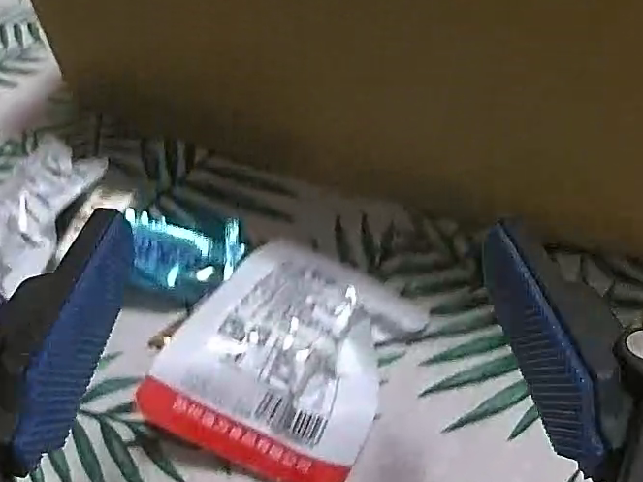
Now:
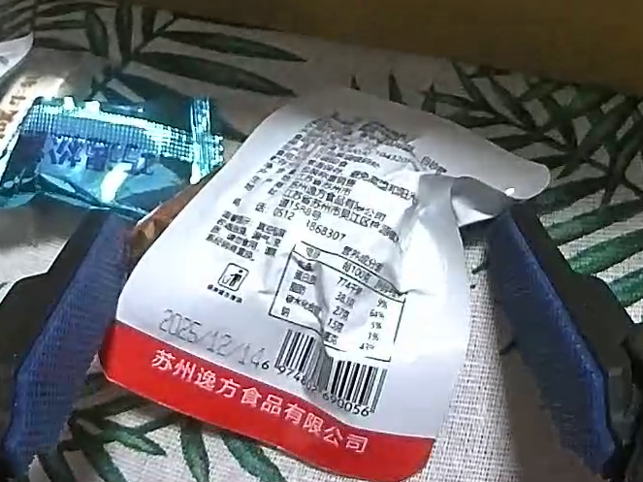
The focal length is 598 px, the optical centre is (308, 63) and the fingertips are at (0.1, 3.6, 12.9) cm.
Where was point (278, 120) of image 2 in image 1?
[266, 254]
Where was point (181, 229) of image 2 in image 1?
[201, 321]
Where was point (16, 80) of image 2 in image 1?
[93, 191]
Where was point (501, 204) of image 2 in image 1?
[400, 331]
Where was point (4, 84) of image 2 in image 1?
[85, 194]
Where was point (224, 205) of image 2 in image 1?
[229, 311]
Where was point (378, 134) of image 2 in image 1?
[323, 279]
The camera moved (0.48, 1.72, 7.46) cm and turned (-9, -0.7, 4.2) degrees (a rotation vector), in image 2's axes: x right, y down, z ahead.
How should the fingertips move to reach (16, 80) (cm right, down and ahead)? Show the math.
Match in image 1: (93, 191)
Lens distortion: too large to triangulate
Depth ≈ 16.8 cm
Right of the camera ≈ -9.0 cm
Down from the camera ≈ 0.5 cm
From the fingertips = (right, down, depth) - fingertips = (-9.0, 0.5, 16.8) - (0.1, 3.6, 12.9) = (-9.1, -3.1, 3.9) cm
Would the fingertips close on that exact spot? no
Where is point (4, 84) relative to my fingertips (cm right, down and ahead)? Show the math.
Match in image 1: (85, 194)
Lens distortion: too large to triangulate
Depth ≈ 16.9 cm
Right of the camera ≈ -9.5 cm
Down from the camera ≈ 0.7 cm
From the fingertips = (right, down, depth) - fingertips = (-9.5, 0.7, 16.9) - (0.1, 3.6, 12.9) = (-9.6, -2.9, 4.0) cm
Would the fingertips close on that exact spot? no
